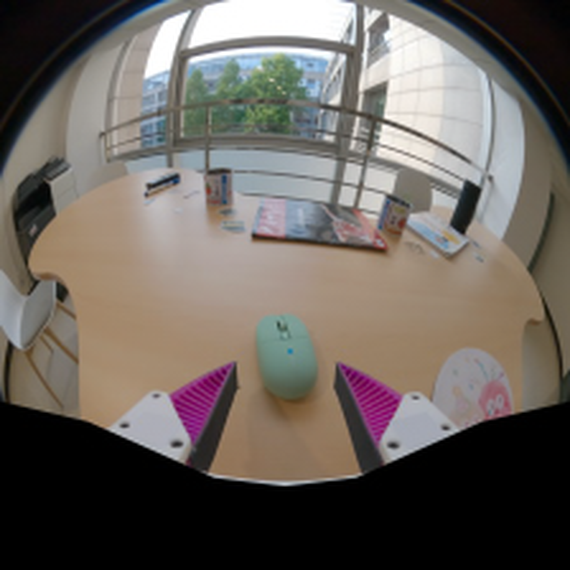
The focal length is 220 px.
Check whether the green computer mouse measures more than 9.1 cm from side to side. No.
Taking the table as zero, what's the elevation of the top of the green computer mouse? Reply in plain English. Its top is 4 cm up.
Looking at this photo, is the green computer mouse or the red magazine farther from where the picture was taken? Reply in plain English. The red magazine is further.
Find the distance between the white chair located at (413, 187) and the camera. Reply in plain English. Estimated at 121 cm.
